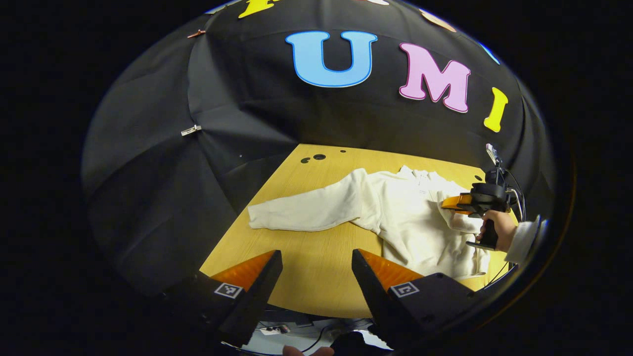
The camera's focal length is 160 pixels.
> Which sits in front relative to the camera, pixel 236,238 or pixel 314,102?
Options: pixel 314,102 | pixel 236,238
pixel 236,238
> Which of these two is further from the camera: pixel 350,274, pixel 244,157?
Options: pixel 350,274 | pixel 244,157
pixel 244,157
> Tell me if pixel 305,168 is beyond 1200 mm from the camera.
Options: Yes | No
No
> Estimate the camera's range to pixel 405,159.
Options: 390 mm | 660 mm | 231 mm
660 mm
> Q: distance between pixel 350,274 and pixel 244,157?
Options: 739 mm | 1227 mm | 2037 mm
739 mm
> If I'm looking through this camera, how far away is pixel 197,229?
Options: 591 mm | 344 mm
591 mm
